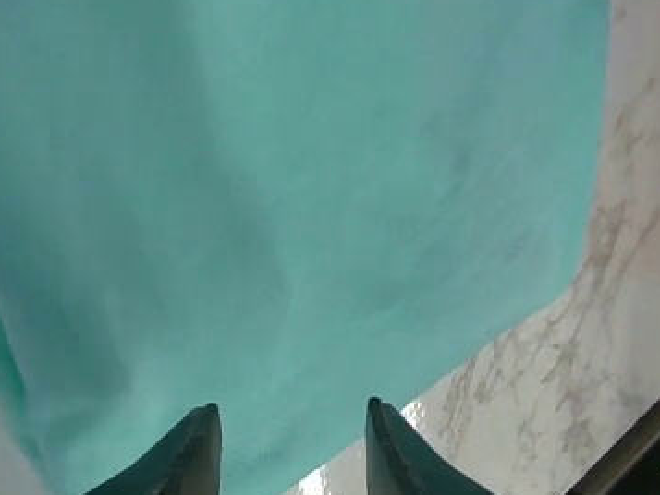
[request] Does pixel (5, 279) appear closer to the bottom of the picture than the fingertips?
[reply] No.
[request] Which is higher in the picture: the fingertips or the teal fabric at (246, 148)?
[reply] The teal fabric at (246, 148).
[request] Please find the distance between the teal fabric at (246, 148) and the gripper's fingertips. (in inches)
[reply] 3.2 in.
